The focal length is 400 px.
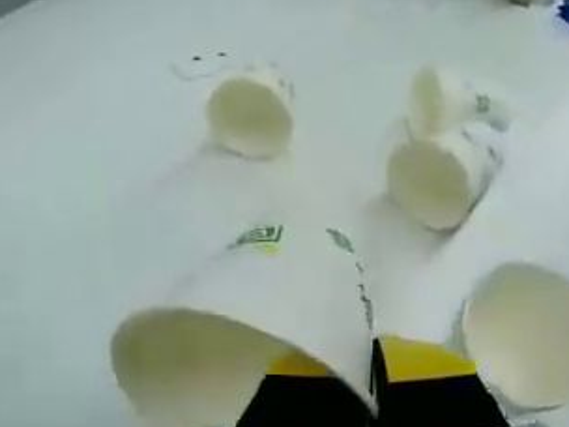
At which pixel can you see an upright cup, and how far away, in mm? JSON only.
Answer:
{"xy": [530, 334], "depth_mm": 146}

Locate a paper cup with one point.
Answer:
(248, 328)

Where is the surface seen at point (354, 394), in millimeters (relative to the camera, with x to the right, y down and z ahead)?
(14, 41, 82)

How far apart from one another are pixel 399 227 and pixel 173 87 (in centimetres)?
29.9

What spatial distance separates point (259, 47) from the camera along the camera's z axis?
48.5cm

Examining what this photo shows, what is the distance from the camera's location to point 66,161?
0.36 meters

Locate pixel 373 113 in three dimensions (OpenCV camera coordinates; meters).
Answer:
(0.090, -0.102, 0.389)

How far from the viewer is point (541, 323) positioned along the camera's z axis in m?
0.15

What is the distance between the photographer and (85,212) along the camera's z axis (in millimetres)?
319

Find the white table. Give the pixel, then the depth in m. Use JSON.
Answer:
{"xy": [57, 169], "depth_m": 0.354}

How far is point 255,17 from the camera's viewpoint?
549 millimetres

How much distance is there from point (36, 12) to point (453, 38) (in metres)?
0.82

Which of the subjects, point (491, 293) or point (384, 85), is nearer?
point (491, 293)

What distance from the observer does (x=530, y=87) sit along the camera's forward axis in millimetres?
420

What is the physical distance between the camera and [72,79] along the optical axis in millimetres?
458

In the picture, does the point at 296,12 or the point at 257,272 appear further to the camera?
the point at 296,12

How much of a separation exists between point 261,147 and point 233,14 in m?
0.34

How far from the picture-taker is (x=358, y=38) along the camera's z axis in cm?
49.8

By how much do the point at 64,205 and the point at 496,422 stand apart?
359 mm

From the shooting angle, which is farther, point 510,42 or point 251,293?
point 510,42
